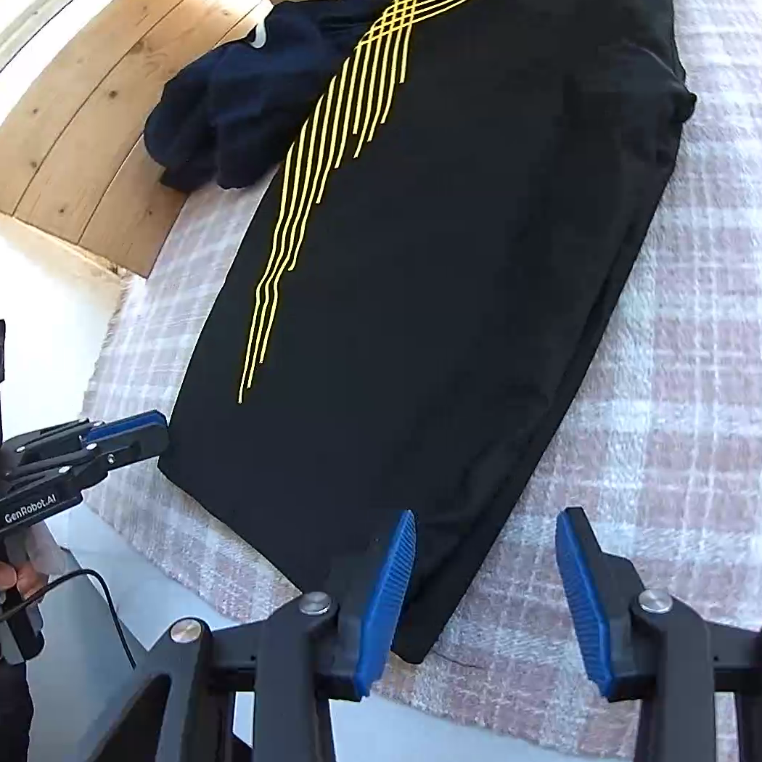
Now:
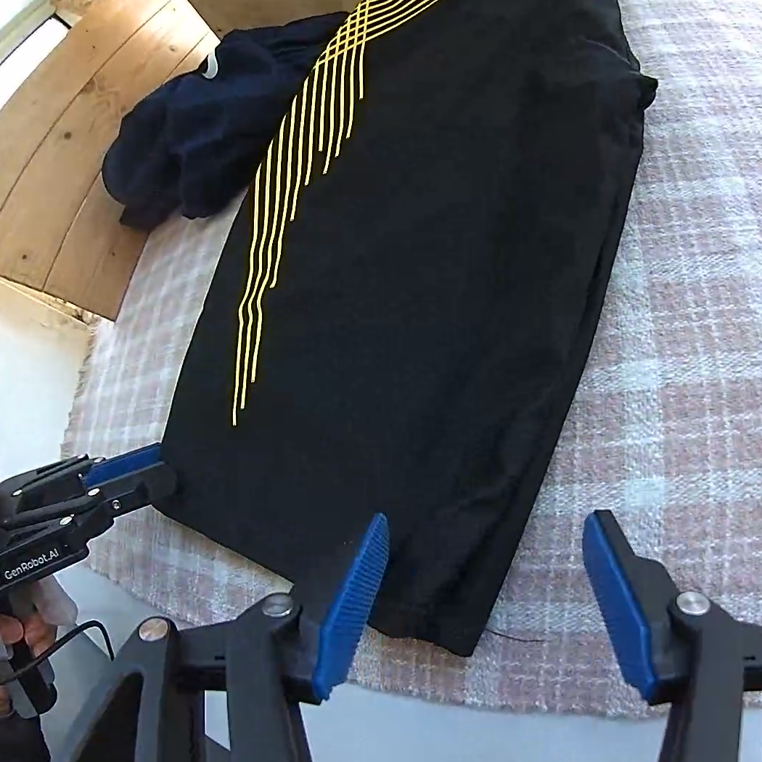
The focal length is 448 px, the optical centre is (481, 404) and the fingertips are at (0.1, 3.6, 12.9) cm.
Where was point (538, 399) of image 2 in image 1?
[522, 427]
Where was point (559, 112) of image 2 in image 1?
[588, 120]
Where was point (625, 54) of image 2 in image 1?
[670, 62]
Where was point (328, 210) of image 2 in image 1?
[354, 197]
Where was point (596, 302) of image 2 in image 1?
[595, 332]
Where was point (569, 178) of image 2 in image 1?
[590, 194]
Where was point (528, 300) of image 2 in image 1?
[527, 323]
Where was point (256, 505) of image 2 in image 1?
[252, 483]
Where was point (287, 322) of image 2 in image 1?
[300, 307]
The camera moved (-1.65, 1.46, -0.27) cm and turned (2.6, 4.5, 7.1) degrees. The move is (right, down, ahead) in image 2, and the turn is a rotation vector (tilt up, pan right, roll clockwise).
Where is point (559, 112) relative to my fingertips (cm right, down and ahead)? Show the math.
Match in image 1: (588, 120)
Lens distortion: noticeable, but triangulation still works here
With the camera's turn undone = (588, 120) rotated by (-2.6, -4.5, -7.1) degrees = (516, 143)
Parallax in x = 516 - 559 = -43 px
Pixels from centre = 516 - 481 = 35 px
Depth = (focal length * move right - pixels from centre * move ahead) / parallax = (448 * (-1.65) - 35 * (-0.27)) / (-43) = (-739.2 - (-9.45)) / (-43) = -729.75 / (-43) = 17.0 cm
Right of the camera: about 3.5 cm
Down from the camera: about -13.3 cm
From the fingertips = (right, down, depth) - fingertips = (3.5, -13.3, 17.0) - (0.1, 3.6, 12.9) = (3.4, -16.9, 4.1) cm
Is that point where the fingertips would close? no
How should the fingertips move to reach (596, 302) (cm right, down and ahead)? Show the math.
Match in image 1: (595, 332)
Lens distortion: small
With the camera's turn undone = (595, 332) rotated by (-2.6, -4.5, -7.1) degrees = (549, 343)
Parallax in x = 549 - 596 = -47 px
Pixels from centre = 549 - 481 = 68 px
Depth = (focal length * move right - pixels from centre * move ahead) / parallax = (448 * (-1.65) - 68 * (-0.27)) / (-47) = (-739.2 - (-18.36)) / (-47) = -720.84 / (-47) = 15.3 cm
Right of the camera: about 4.1 cm
Down from the camera: about -3.6 cm
From the fingertips = (right, down, depth) - fingertips = (4.1, -3.6, 15.3) - (0.1, 3.6, 12.9) = (4.0, -7.2, 2.4) cm
Is that point where the fingertips would close? no
